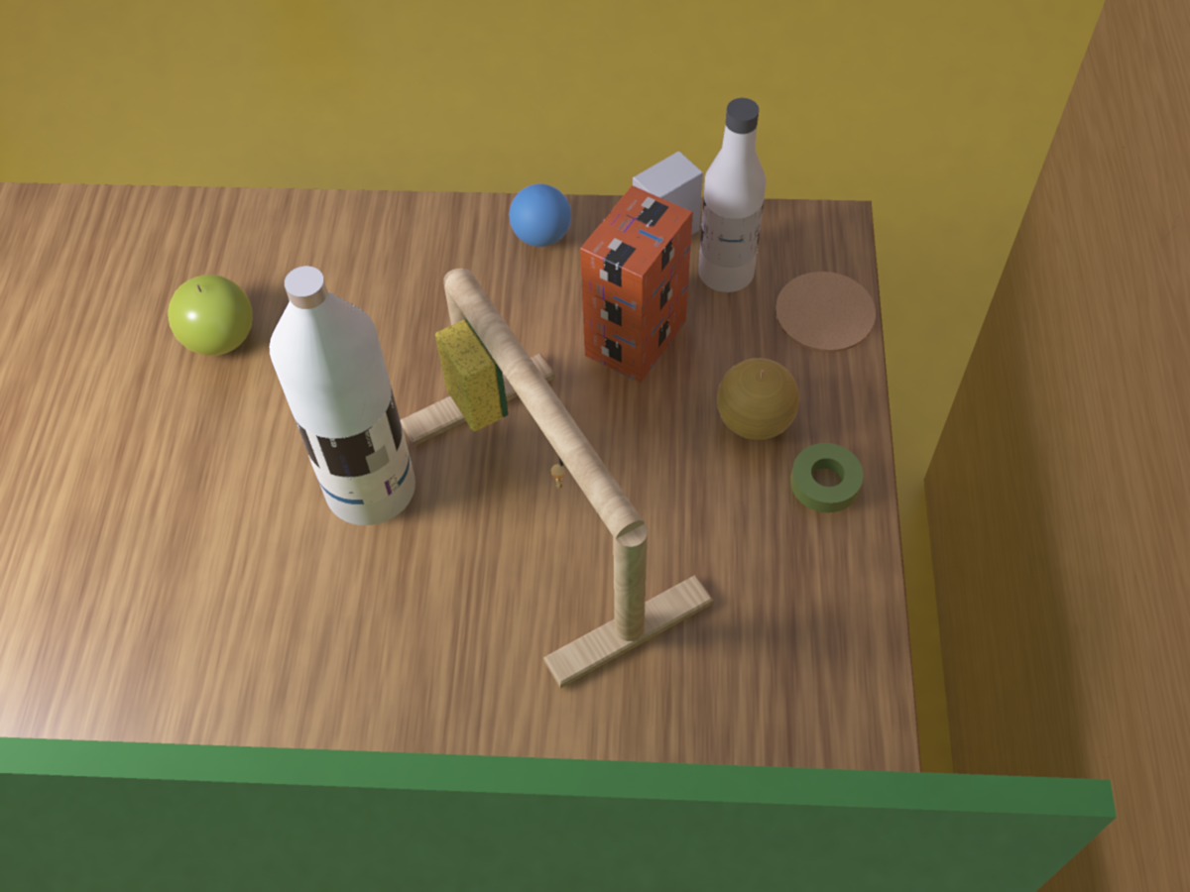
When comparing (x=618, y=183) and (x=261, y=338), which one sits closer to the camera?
(x=261, y=338)

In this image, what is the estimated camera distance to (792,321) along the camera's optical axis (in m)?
1.365

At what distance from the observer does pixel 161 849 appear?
0.833m

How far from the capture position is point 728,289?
1389 millimetres

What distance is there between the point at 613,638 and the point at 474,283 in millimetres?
337

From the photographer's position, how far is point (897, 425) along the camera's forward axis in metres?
2.031

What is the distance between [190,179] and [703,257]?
1.304 metres

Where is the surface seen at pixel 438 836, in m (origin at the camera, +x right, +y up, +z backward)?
(-0.093, -0.232, -0.778)

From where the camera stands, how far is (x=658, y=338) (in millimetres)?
1317

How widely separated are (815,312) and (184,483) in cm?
66.1

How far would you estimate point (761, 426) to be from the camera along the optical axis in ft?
4.088

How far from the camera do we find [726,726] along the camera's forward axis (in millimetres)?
1137

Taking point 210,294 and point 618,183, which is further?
point 618,183

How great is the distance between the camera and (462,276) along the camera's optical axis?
3.760ft

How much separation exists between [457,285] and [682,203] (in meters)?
0.338

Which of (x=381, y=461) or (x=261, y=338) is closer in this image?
(x=381, y=461)

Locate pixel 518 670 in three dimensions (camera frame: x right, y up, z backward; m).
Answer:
(-0.068, -0.200, -1.169)

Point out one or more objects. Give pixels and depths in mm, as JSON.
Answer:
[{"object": "bottle", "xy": [342, 401], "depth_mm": 1077}]
